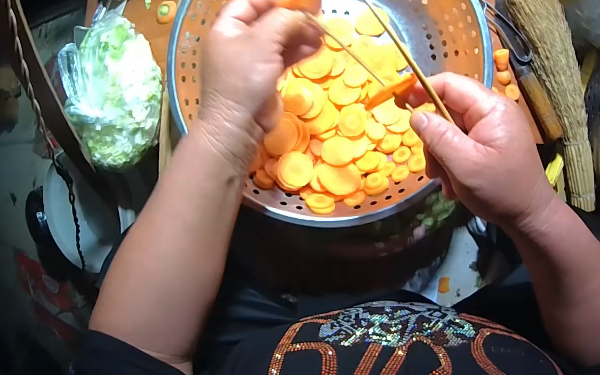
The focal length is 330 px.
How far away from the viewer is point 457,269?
27.12 inches

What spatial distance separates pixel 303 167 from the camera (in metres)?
0.363

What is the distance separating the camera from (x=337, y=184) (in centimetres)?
35.8

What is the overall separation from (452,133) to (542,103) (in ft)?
0.859

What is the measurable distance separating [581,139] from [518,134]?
285mm

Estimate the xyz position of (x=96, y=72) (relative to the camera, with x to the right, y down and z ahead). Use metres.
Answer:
(-0.272, -0.142, 0.351)

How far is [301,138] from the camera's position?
0.377 meters

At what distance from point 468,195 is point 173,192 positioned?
19.4cm

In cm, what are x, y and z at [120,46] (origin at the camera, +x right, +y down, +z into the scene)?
(-24.7, -17.9, 36.2)

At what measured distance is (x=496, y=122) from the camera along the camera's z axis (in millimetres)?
171

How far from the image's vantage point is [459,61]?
1.030 ft

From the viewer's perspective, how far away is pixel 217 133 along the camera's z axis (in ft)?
0.712

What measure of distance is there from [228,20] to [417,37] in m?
0.240

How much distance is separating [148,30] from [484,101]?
46.2cm

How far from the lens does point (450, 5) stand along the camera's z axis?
28.9 centimetres

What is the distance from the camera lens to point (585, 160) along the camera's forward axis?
32.1cm

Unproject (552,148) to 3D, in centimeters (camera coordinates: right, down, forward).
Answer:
(37.3, -5.1, 38.2)

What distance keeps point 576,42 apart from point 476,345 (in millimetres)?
535
